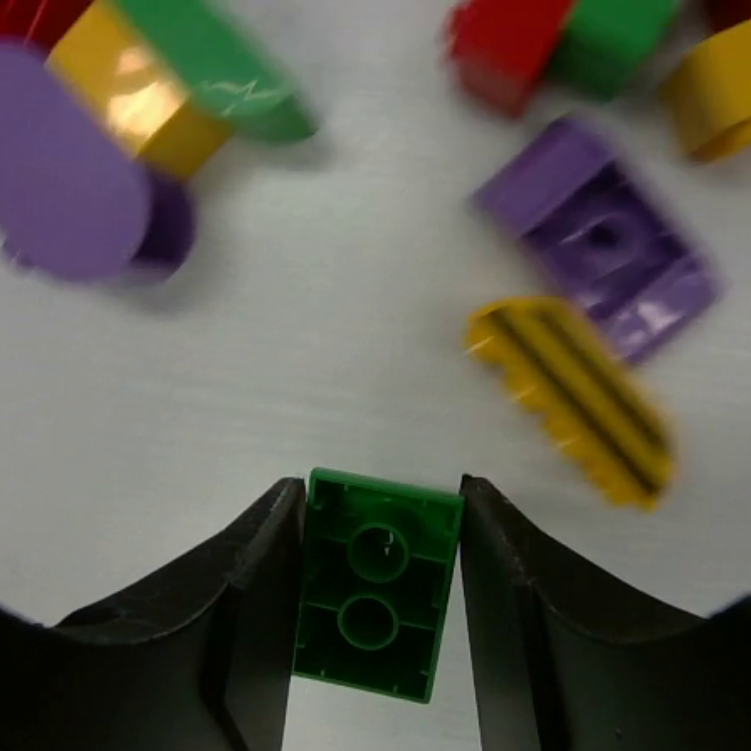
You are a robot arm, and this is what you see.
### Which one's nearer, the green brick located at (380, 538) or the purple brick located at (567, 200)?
The green brick

